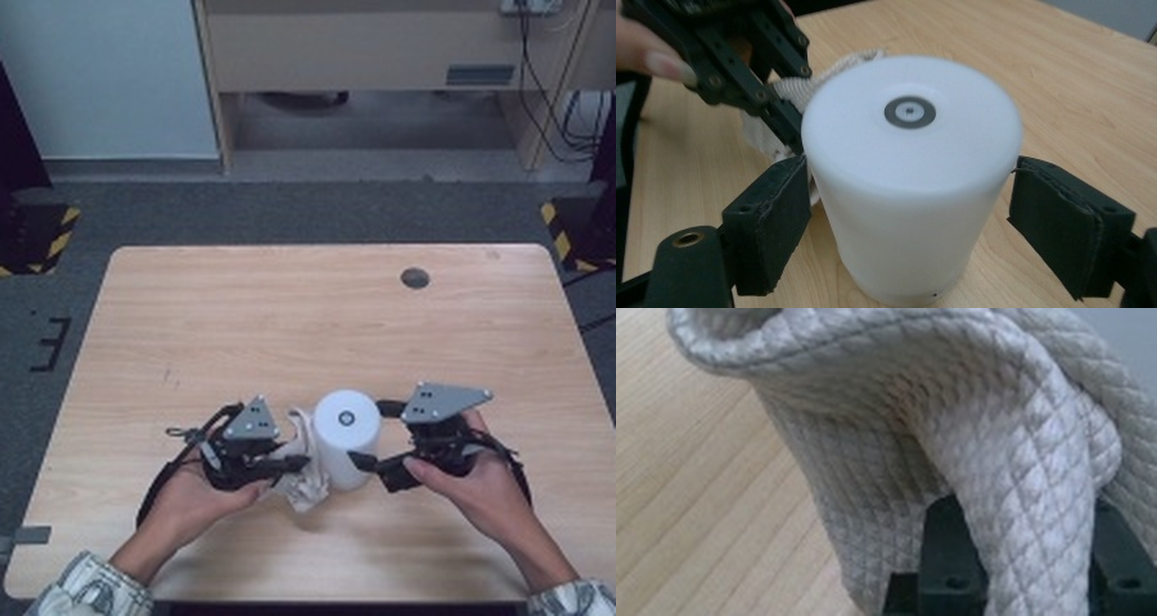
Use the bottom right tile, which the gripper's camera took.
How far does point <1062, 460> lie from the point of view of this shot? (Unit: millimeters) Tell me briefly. From the viewpoint of this photo, point <1062, 460> is 79 millimeters away.
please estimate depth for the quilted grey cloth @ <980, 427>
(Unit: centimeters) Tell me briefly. Seen from the camera, the quilted grey cloth @ <980, 427> lies at a depth of 8.8 centimeters.
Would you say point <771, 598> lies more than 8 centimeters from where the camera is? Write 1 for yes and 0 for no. 1
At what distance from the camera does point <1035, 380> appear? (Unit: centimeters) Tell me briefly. The distance between the lens and point <1035, 380> is 8.1 centimeters.
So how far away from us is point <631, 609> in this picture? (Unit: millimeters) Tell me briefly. From the viewpoint of this photo, point <631, 609> is 164 millimeters away.
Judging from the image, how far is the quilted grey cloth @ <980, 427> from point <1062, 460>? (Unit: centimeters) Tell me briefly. The straight-line distance between the quilted grey cloth @ <980, 427> and point <1062, 460> is 1.4 centimeters.
